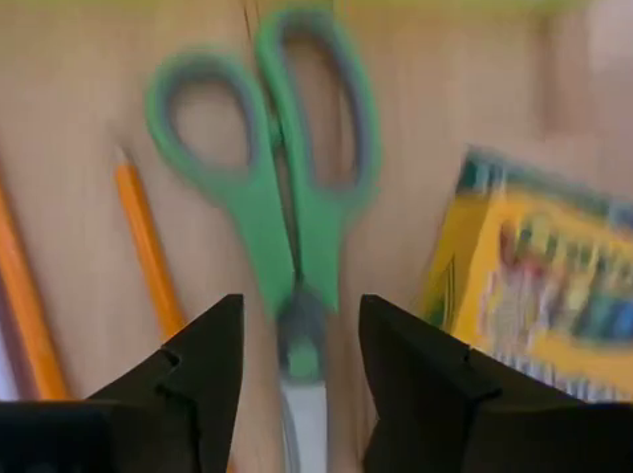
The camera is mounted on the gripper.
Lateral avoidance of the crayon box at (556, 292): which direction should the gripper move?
left
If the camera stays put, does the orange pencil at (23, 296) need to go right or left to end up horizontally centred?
right
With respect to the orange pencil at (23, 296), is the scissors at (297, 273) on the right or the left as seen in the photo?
right
